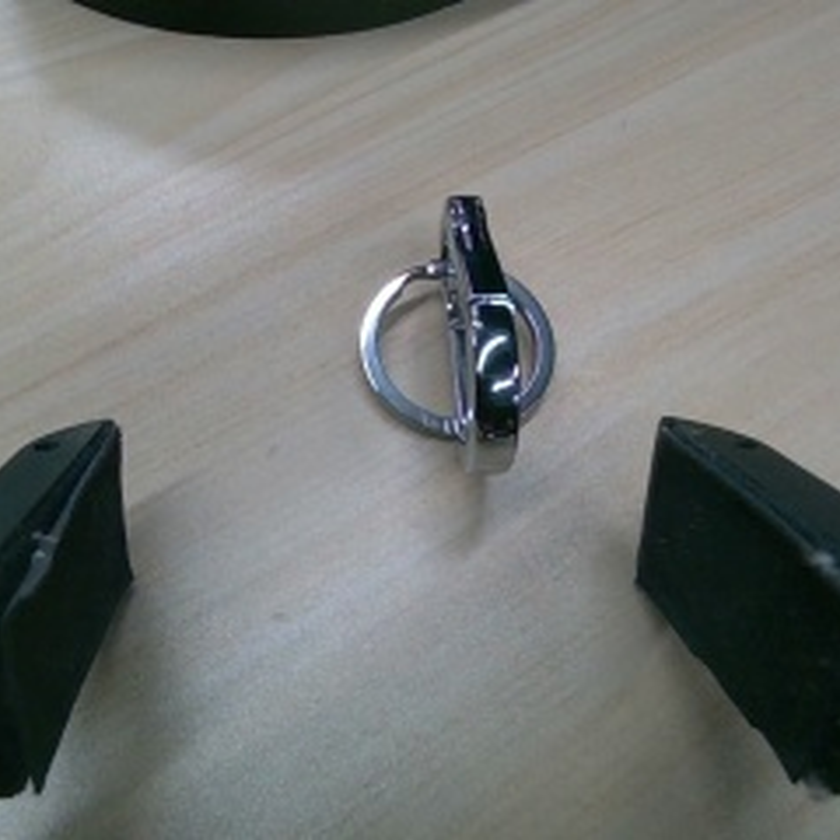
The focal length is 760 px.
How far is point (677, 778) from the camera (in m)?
0.094
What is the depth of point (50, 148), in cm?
14.6
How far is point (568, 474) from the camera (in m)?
0.114
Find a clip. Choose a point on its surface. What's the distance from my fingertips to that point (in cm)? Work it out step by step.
Where the fingertips would meet: at (376, 470), depth ~ 11.4 cm
Clip: at (498, 393), depth ~ 9.4 cm
Ahead = object depth - fingertip depth = 9.4 - 11.4 = -2.0 cm
Right of the fingertips ~ 1.4 cm
Down from the fingertips ~ -1.1 cm
Total distance = sqrt(ahead**2 + right**2 + down**2) = sqrt((-2.0)**2 + 1.4**2 + (-1.1)**2) = 2.7 cm
